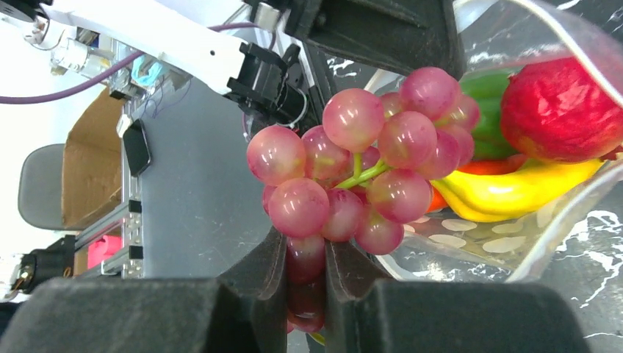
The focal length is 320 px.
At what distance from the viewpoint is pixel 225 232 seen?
56.2 cm

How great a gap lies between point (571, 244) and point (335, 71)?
37.5cm

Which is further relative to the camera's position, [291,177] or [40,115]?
[40,115]

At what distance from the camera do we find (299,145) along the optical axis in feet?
0.357

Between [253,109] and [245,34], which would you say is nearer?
[253,109]

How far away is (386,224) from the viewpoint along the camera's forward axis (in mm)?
114

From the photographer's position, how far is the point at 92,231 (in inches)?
32.07

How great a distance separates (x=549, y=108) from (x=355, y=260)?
7.25 inches

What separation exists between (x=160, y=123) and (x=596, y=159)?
79.6 centimetres

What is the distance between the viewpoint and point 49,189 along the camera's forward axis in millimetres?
1218

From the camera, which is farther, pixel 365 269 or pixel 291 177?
pixel 291 177

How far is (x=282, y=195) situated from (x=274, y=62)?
1.161 ft

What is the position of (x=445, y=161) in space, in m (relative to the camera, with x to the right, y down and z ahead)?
(0.048, -0.007, 0.115)

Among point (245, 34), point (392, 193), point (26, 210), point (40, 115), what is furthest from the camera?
point (40, 115)

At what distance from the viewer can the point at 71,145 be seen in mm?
1208

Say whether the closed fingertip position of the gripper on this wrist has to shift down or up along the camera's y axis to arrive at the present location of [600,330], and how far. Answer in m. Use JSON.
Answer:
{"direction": "down", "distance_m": 0.114}

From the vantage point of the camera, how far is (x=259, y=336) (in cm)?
4.8

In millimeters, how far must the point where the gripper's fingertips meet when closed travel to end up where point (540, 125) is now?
165

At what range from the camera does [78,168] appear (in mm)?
1191

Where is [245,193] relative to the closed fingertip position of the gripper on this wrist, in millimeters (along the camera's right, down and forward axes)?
(-113, 5, 406)

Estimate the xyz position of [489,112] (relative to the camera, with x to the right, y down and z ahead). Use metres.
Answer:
(0.145, -0.055, 0.259)

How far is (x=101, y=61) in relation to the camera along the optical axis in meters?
0.760

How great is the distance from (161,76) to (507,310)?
92.0cm

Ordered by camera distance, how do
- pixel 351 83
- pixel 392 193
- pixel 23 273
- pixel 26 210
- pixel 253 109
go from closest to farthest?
pixel 392 193 < pixel 253 109 < pixel 351 83 < pixel 23 273 < pixel 26 210

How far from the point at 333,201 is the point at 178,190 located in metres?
0.626

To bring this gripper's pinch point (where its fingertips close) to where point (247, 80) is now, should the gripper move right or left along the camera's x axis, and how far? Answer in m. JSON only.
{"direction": "left", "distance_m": 0.079}

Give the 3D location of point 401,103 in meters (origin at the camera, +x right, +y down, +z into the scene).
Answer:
(0.034, -0.029, 0.123)
